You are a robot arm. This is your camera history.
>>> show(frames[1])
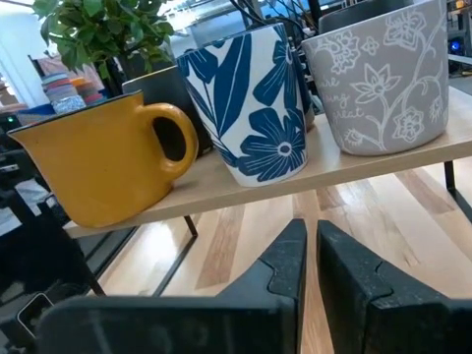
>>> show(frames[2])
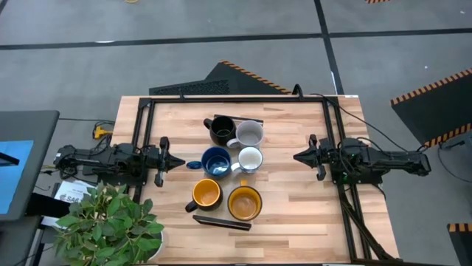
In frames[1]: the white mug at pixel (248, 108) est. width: 8 centimeters.
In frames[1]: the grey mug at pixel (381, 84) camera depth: 21 centimeters.
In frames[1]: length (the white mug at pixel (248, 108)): 11 centimeters.
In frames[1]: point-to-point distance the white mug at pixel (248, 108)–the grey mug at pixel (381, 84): 9 centimeters.
